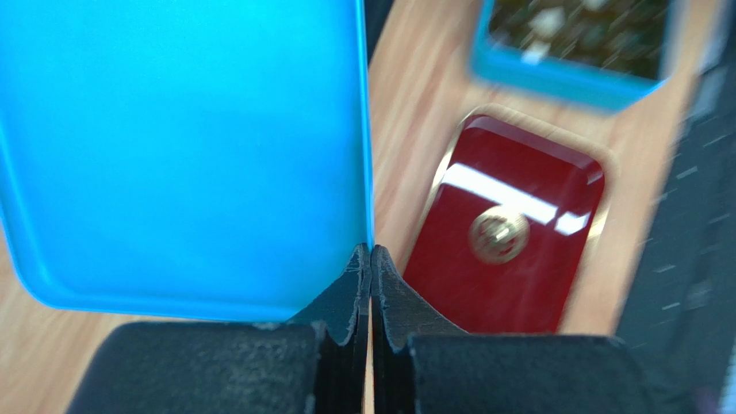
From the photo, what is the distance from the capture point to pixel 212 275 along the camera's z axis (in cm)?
17.1

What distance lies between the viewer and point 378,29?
42.4 cm

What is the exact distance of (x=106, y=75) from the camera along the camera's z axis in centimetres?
14.9

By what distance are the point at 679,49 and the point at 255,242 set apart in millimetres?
521

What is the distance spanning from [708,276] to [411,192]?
0.319 m

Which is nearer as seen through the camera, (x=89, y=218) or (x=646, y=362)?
(x=89, y=218)

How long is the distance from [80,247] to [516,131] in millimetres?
384

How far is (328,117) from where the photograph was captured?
0.460 feet

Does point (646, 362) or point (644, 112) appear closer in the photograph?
point (646, 362)

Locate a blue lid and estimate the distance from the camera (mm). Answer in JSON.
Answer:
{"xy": [181, 146], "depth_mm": 154}

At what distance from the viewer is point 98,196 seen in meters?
0.168

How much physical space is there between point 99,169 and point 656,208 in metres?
0.488

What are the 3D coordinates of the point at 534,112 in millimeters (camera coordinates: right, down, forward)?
(181, -109, 416)

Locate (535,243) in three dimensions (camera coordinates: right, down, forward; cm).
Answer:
(17.0, 3.5, 39.2)

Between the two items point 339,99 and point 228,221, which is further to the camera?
point 228,221

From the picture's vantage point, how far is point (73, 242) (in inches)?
7.02

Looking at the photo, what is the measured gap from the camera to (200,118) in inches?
5.84

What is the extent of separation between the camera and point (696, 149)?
40.6cm
